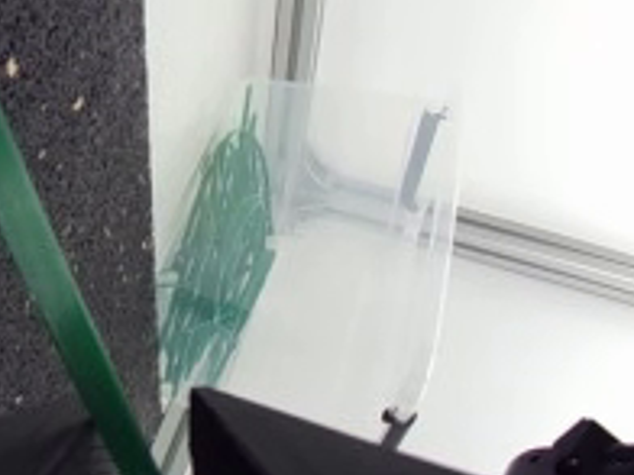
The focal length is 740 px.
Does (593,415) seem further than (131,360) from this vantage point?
Yes

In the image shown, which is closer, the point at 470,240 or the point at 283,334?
the point at 283,334

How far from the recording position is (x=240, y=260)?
0.458 meters

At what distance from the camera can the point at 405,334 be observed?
414 millimetres

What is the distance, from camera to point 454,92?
0.743 metres

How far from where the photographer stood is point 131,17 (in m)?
0.268

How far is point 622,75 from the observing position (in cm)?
68.0

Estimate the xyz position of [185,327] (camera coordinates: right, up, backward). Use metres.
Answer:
(-0.084, -0.059, -0.469)

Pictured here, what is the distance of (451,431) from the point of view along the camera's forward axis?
0.723 m

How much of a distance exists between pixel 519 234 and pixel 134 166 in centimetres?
61.7

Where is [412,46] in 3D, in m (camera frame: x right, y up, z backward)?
(0.099, 0.188, -0.715)

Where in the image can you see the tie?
(21, 195)

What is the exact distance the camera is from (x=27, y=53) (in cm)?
19.4

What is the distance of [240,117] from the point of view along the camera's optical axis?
1.835ft

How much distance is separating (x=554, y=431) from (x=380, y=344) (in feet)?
1.366

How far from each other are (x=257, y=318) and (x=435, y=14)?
391 mm

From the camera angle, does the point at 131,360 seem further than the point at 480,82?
No

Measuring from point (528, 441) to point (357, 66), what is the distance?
1.393ft
